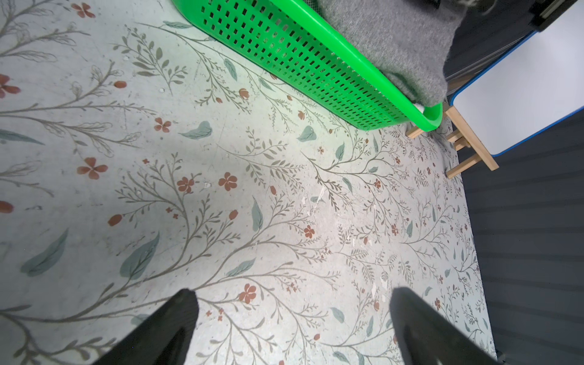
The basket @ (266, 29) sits 199 mm from the gripper's fingertips.
